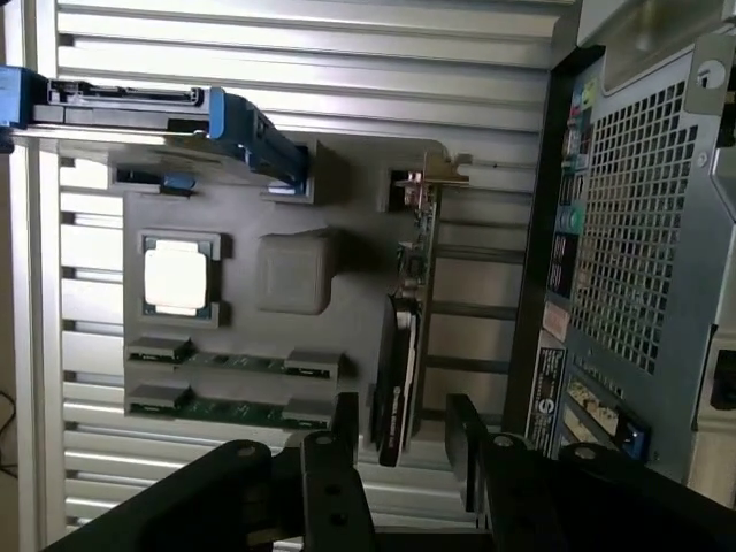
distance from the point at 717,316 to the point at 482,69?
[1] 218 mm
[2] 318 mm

1

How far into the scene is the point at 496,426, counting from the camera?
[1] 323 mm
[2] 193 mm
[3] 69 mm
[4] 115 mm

1

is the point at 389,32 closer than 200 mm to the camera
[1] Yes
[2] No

2

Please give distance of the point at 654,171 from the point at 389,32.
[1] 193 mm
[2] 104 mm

1

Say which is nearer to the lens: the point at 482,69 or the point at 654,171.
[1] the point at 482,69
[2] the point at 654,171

2

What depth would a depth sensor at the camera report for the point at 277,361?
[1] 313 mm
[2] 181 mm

1

